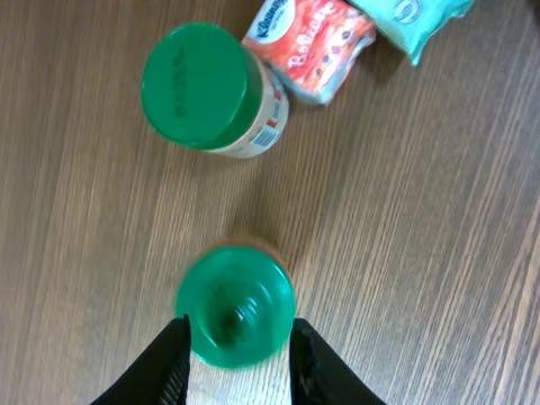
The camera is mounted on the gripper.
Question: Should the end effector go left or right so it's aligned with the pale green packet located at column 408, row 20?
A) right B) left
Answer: A) right

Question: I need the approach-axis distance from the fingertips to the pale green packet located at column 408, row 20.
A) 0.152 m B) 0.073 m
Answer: A) 0.152 m

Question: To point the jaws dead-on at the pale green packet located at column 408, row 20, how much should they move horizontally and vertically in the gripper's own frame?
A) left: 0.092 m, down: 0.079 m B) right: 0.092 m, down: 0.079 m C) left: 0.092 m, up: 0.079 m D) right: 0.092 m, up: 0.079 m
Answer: D) right: 0.092 m, up: 0.079 m

